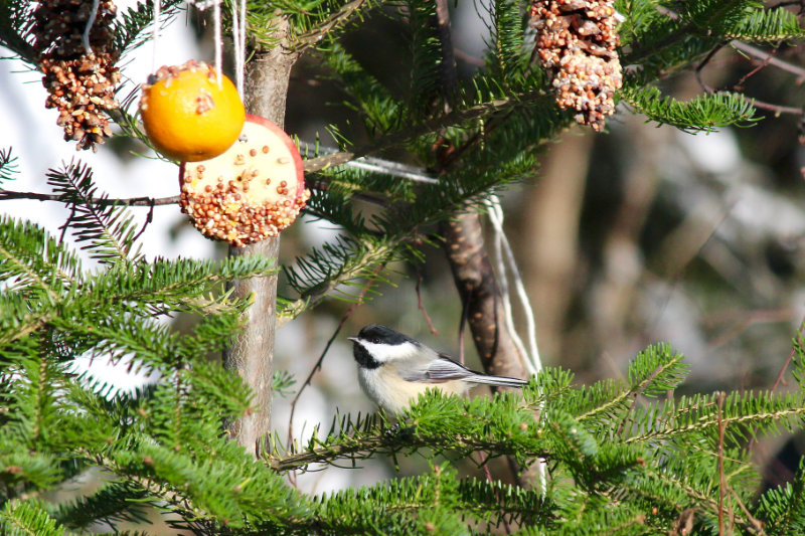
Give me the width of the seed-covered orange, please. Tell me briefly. Around 0.07 m, I'd say.
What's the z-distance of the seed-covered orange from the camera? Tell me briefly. 0.71 m, roughly.
